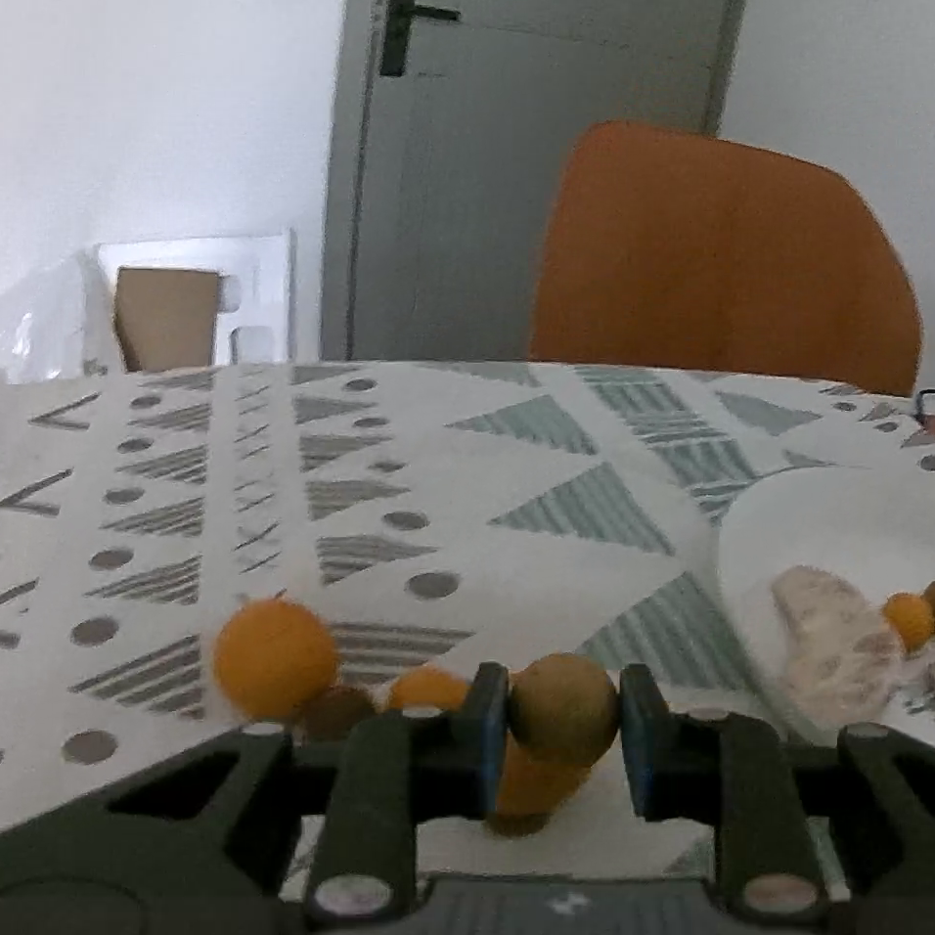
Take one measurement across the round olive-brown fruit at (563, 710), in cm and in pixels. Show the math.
Physical size ≈ 2.2 cm
Edges: (563, 652), (563, 765)
Size in the image = 765 - 652 = 113 px
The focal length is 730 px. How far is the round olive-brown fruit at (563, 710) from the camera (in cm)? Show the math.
Distance from the camera = focal length × physical size / size in the image = 730 × 2.2 / 113 = 14.2 cm
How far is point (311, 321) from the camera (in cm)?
150.9
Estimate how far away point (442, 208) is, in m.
1.46
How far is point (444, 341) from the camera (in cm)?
162.4
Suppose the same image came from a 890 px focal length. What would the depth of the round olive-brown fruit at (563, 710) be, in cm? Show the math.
Distance from the camera = focal length × physical size / size in the image = 890 × 2.2 / 113 = 17.3 cm
